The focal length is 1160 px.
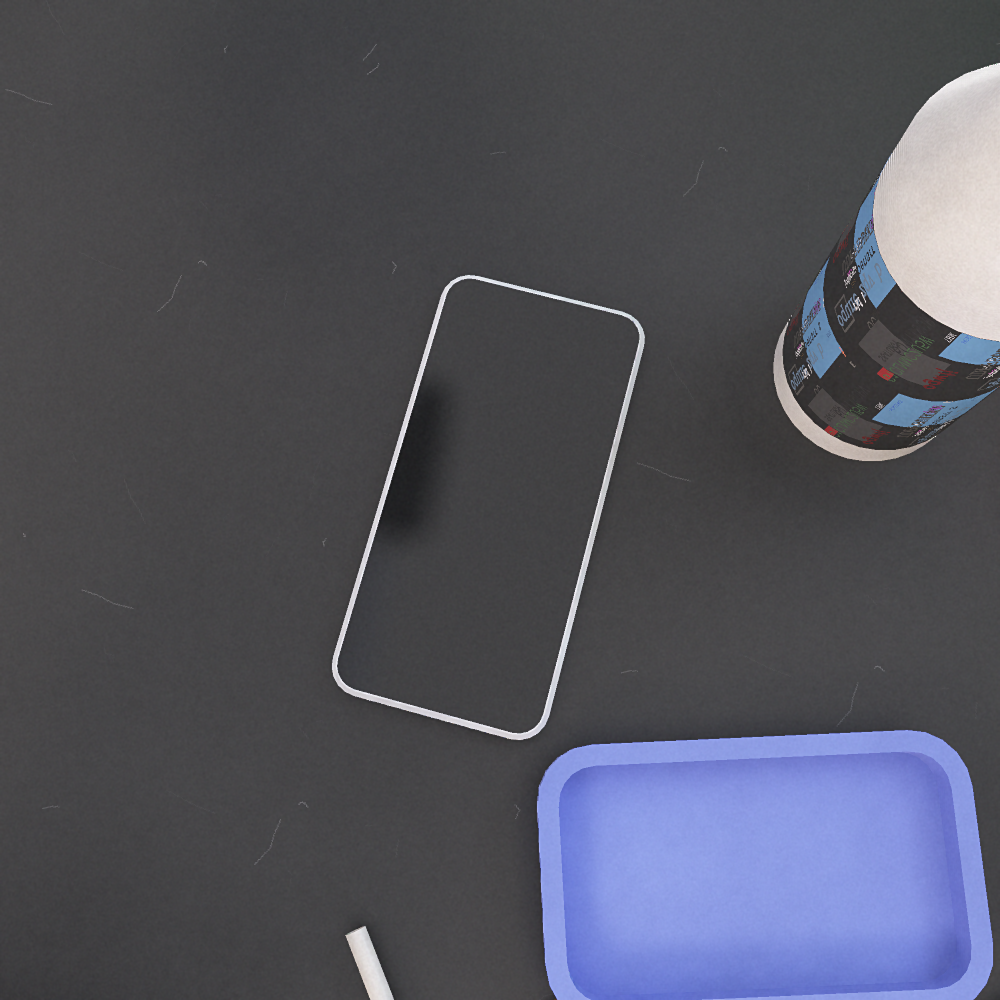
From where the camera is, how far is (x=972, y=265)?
0.266 m

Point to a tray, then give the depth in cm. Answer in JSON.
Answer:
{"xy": [763, 870], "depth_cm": 36.9}

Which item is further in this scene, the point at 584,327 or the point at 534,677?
the point at 584,327

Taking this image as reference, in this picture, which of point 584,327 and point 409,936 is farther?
point 584,327

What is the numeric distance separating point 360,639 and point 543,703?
0.210 feet

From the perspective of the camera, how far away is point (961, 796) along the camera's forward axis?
1.185 feet

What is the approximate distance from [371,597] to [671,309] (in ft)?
0.487

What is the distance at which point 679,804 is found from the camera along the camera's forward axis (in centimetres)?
37.4

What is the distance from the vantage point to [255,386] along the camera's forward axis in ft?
1.353

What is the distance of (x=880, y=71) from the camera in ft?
1.430

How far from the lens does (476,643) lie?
383 mm

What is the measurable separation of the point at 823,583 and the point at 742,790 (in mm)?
75

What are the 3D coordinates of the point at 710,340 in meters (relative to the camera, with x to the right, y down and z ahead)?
(0.075, -0.057, 0.414)

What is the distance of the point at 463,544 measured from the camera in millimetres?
390

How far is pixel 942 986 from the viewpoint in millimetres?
351

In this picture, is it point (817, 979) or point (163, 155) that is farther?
point (163, 155)

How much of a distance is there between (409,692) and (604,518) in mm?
89

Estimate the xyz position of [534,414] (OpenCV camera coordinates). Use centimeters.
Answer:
(1.2, -3.0, 40.0)
